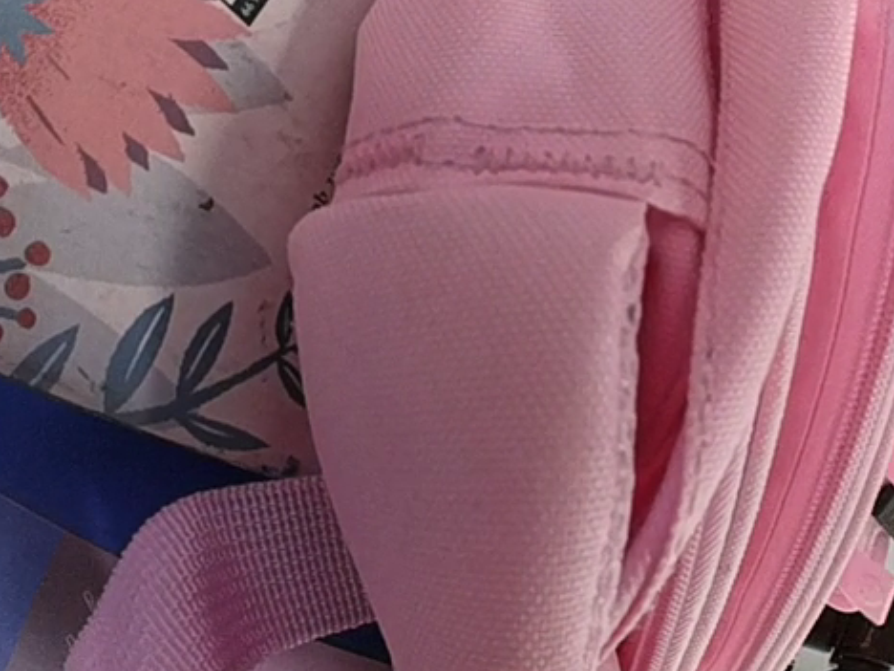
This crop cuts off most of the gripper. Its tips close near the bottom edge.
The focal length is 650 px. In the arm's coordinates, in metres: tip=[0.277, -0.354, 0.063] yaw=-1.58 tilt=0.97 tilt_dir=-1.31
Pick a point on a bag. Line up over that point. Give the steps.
Bag: at (612, 276)
Spot straight below the gripper: (507, 642)
Gap right in the image ≈ -0.011 m, ignoring height (the point only appears right of the landing spot because of the viewpoint)
Gap up in the image ≈ 0.061 m
Image right, in the arm's axes = (cos(yaw), sin(yaw)) = (cos(-1.58), sin(-1.58)) = (-0.009, -1.000)
Image up, in the arm's axes = (-sin(yaw), cos(yaw)) = (1.000, -0.009)
Move = gap right · image right + gap up · image up = -0.011 · (-0.009, -1.000) + 0.061 · (1.000, -0.009) = (0.061, 0.010) m
Goal = tip + move = (0.277, -0.354) + (0.061, 0.010) = (0.338, -0.344) m
Distance to move = √(0.061² + 0.010²) = 0.062 m
Lined up before the move (within 0.02 m)? 0.062 ≥ 0.02, so no
